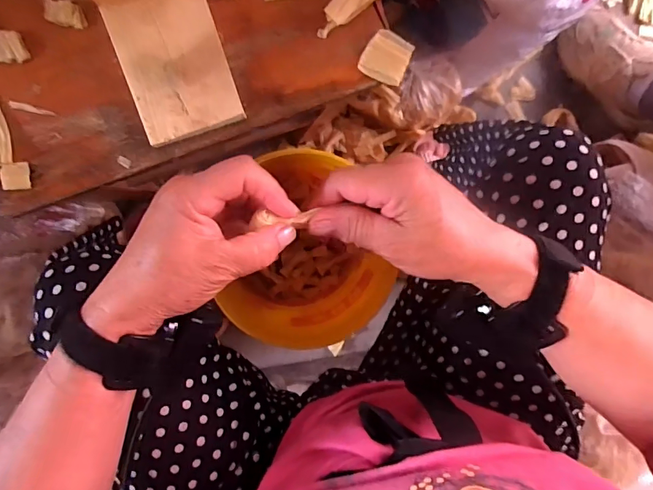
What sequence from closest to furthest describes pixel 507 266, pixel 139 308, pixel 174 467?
pixel 139 308
pixel 507 266
pixel 174 467

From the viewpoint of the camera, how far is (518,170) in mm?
372

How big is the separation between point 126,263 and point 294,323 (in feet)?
1.48

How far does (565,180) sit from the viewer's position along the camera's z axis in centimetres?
35.9

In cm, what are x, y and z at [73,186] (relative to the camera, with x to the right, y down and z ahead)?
(-20.8, -4.7, 35.5)

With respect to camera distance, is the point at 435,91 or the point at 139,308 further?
the point at 435,91

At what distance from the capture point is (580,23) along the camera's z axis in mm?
788

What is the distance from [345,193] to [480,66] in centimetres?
63.7

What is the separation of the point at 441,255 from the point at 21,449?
0.27 meters

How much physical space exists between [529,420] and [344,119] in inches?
21.54

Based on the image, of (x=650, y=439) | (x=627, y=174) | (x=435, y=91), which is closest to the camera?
(x=650, y=439)

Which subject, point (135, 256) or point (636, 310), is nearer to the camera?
point (135, 256)

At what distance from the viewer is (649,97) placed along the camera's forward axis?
0.73 meters

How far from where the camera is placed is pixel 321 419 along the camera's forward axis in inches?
14.58

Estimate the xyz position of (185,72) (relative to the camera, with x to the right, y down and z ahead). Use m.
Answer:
(-0.108, -0.131, 0.339)

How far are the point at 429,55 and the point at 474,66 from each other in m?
0.11

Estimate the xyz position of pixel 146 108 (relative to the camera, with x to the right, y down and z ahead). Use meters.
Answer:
(-0.138, -0.104, 0.336)

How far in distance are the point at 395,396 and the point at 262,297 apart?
407 millimetres

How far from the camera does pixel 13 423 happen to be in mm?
250

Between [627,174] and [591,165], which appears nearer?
[591,165]

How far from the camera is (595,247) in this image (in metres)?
0.37

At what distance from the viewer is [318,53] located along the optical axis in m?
0.36

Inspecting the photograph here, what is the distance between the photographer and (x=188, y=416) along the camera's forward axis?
0.35 metres
